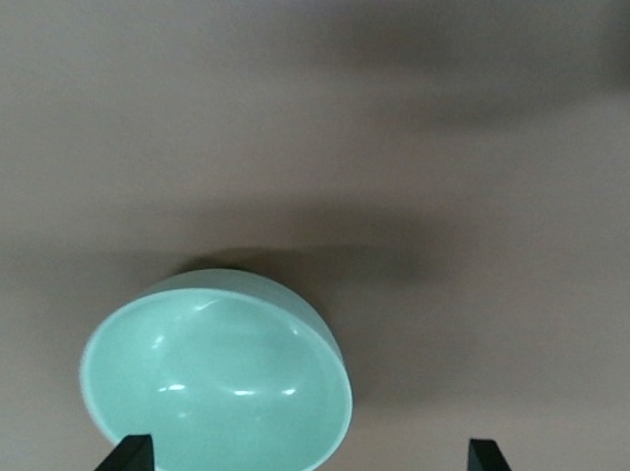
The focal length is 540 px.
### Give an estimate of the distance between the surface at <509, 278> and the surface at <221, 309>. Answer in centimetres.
It's about 16.1 centimeters.

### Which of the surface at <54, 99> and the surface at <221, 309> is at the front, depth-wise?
The surface at <54, 99> is nearer the lens.

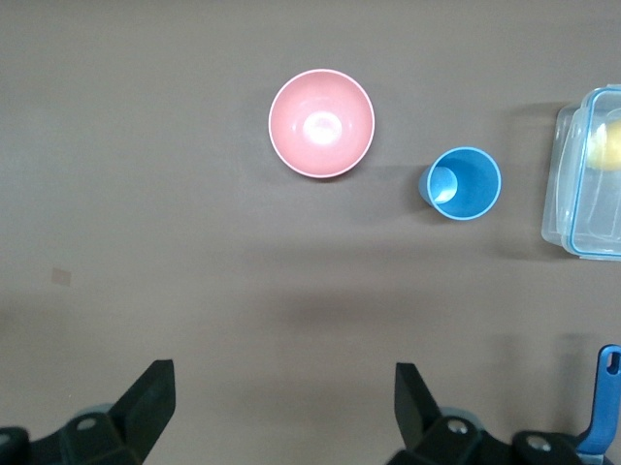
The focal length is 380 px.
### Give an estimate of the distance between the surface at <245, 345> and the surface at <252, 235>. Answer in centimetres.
It's about 16.9 centimeters.

